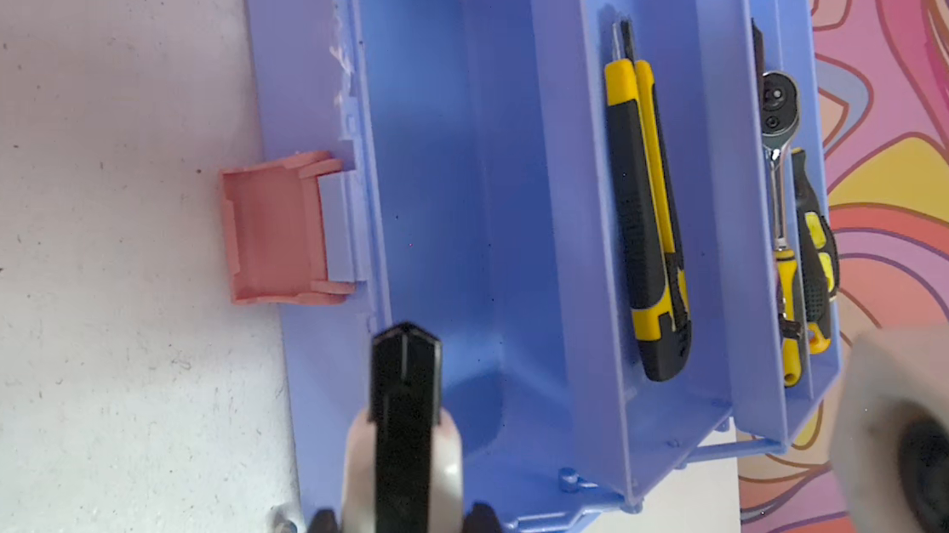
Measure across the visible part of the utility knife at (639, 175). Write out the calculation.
Physical size ≈ 15.8 cm
Opposite edges: (616, 24), (670, 378)
Size in pixels = √((670 - 616)² + (378 - 24)²) = 358 px
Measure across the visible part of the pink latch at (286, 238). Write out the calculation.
Physical size ≈ 4.8 cm
Opposite edges: (279, 160), (293, 304)
Size in pixels = √((293 - 279)² + (304 - 160)²) = 145 px
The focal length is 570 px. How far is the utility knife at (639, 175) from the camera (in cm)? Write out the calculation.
Distance = focal length · physical size / size in pixels = 570 · 15.8 / 358 = 25.2 cm
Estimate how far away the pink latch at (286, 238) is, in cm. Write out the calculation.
Distance = focal length · physical size / size in pixels = 570 · 4.8 / 145 = 18.9 cm
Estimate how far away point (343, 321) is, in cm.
18.7
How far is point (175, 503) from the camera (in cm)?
20.5
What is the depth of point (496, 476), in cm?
29.9
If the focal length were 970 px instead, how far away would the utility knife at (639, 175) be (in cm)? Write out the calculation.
Distance = focal length · physical size / size in pixels = 970 · 15.8 / 358 = 42.8 cm
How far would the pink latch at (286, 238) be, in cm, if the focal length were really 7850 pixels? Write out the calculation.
Distance = focal length · physical size / size in pixels = 7850 · 4.8 / 145 = 259.9 cm
